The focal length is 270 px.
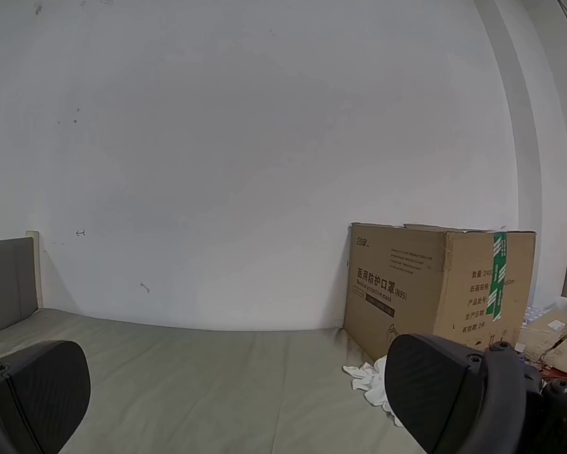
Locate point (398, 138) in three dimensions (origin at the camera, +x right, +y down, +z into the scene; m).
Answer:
(0.595, -0.431, 1.249)

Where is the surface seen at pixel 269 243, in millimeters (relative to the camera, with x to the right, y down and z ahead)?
(-59, 71, 1157)

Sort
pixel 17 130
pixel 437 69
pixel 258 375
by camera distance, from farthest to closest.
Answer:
pixel 437 69 → pixel 17 130 → pixel 258 375

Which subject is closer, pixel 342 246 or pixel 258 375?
pixel 258 375

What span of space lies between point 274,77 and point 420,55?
3.047 feet

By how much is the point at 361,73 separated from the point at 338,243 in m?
0.85

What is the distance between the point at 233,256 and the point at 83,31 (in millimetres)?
1480

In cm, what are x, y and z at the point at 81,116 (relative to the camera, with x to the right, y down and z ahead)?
(-94.8, -52.0, 96.2)

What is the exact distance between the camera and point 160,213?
3.494 ft

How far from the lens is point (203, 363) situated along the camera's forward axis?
81.3 centimetres

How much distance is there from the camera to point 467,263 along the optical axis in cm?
64.6

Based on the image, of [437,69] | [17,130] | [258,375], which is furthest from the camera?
[437,69]

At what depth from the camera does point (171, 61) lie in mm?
1031

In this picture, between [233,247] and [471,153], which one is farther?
[471,153]

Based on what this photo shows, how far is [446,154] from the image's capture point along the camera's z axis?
1304 millimetres

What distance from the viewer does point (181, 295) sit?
1098 millimetres

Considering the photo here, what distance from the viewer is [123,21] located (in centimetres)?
96.0

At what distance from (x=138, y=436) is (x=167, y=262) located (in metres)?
0.76

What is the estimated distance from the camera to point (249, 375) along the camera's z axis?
78.1cm

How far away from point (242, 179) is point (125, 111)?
24.98 inches

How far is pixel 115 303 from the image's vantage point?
3.424ft

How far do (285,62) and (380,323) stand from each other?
1.19 metres
